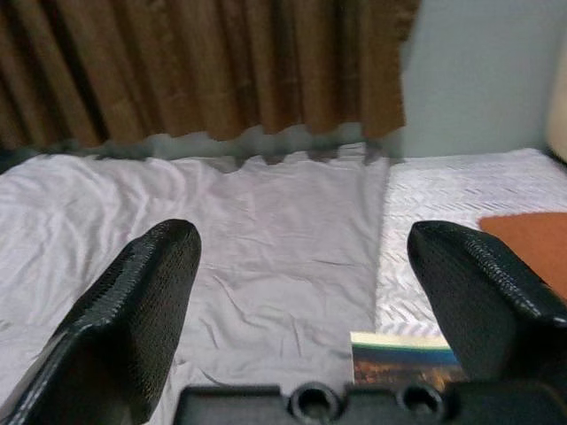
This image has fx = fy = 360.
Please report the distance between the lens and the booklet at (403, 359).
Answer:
16.5 inches
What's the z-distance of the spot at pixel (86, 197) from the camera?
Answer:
37.3 inches
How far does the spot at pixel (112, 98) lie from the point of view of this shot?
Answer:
41.3 inches
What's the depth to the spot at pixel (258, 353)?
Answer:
17.4 inches
